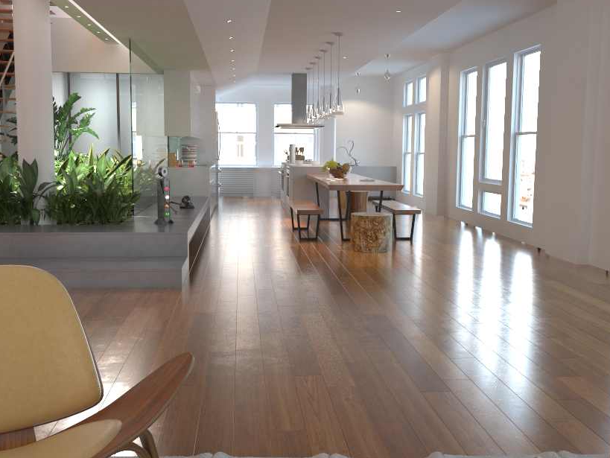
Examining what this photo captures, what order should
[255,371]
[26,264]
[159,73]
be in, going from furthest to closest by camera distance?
[159,73]
[26,264]
[255,371]

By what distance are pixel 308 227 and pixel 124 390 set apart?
244 inches

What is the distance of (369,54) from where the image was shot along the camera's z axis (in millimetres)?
9902

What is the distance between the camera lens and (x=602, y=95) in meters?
6.25

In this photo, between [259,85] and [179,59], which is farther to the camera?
[259,85]

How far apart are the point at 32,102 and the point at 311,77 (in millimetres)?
7620

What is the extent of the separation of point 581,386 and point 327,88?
12574mm

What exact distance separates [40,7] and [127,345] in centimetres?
394

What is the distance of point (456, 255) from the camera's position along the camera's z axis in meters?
7.00

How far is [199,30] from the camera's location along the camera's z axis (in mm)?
6597

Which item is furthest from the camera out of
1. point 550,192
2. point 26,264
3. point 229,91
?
point 229,91

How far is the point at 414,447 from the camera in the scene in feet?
8.24

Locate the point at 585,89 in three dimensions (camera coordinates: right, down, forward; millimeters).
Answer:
(2699, -1342, 6340)

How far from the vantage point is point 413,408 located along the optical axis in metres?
2.88

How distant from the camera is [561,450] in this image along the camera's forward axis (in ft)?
8.02

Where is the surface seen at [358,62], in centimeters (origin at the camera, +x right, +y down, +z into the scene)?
(89, -274, 1087)

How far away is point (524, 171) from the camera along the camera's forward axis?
8.18 meters

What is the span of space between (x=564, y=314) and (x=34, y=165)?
4.79 meters

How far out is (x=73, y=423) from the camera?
2702 mm

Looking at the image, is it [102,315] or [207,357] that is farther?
[102,315]

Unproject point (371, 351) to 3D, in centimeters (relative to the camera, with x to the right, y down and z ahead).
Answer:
(37, 68, 368)

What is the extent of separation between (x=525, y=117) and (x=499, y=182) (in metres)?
1.04

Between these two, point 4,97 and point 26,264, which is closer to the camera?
point 26,264
